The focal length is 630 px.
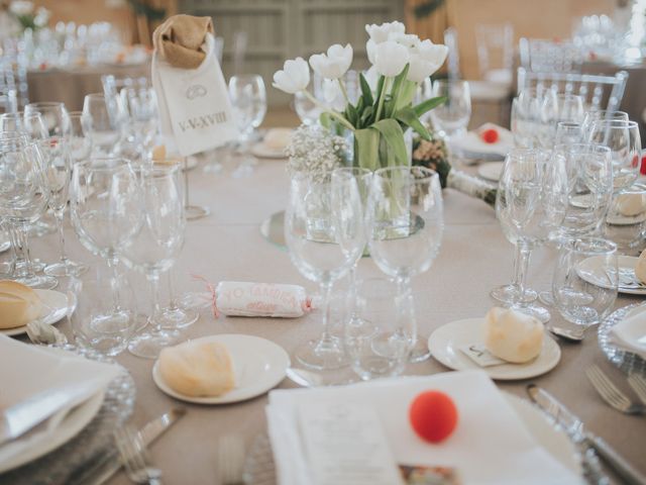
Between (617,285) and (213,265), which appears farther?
(213,265)

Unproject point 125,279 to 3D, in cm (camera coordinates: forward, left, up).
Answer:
(120, 37, -7)

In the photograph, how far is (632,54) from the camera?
4.95 m

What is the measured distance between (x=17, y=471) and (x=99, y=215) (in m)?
0.43

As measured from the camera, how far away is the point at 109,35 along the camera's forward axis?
603cm

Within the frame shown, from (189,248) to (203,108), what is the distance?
1.45 feet

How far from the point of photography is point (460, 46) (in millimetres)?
7055

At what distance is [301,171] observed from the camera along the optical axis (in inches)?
59.7

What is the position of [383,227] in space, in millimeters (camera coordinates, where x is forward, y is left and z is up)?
(977, -93, 23)

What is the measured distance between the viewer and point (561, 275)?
3.76 ft

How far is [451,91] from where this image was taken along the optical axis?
2.19 meters

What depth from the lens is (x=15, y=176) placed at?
1.25m

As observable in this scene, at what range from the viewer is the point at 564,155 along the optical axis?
1.31m

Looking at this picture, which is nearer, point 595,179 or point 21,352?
point 21,352

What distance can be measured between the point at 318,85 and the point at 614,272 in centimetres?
158

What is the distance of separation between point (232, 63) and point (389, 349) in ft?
22.4

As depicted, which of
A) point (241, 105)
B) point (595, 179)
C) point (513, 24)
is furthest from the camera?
point (513, 24)

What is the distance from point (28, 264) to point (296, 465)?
963 millimetres

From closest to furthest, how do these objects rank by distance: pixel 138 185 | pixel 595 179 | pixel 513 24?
pixel 138 185 → pixel 595 179 → pixel 513 24

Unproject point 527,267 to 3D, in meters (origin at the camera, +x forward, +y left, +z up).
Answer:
(1.25, -0.40, -0.05)

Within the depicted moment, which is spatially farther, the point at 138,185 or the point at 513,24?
the point at 513,24

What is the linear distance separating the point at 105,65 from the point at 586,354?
15.5ft

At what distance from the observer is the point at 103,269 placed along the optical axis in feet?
4.25
